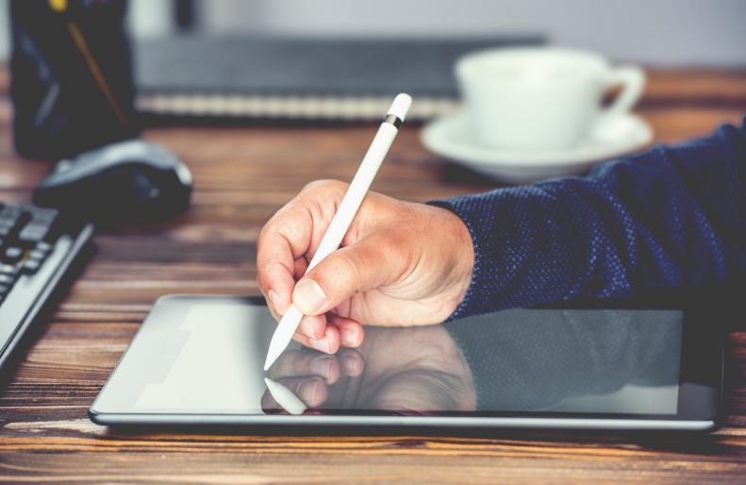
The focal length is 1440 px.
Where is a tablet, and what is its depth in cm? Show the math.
Position in the image: (423, 371)
Edges: (107, 380), (721, 371)
Span in the image = sqrt((721 - 107)^2 + (380 - 371)^2) = 614 px
Physical span: about 27.3 cm
Distance = focal length * physical span / span in the image = 1440 * 27.3 / 614 = 64.0 cm
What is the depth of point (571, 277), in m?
0.709
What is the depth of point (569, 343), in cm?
66.7
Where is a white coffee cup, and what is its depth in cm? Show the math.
Position in the image: (540, 94)
Edges: (465, 98), (640, 91)
Span in the image = sqrt((640 - 465)^2 + (98 - 91)^2) = 175 px
Physical span: about 11.0 cm
Distance = focal length * physical span / span in the image = 1440 * 11.0 / 175 = 90.5 cm
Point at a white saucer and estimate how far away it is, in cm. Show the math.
Position in the image: (535, 160)
Edges: (429, 149), (652, 138)
Span in the image = sqrt((652 - 429)^2 + (149 - 138)^2) = 223 px
Physical span: about 13.7 cm
Distance = focal length * physical span / span in the image = 1440 * 13.7 / 223 = 88.5 cm
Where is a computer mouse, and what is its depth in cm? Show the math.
Position in the image: (118, 183)
Edges: (35, 189), (190, 181)
Span in the image = sqrt((190 - 35)^2 + (189 - 181)^2) = 155 px
Physical span: about 9.0 cm
Distance = focal length * physical span / span in the image = 1440 * 9.0 / 155 = 83.6 cm
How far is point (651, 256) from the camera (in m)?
0.727
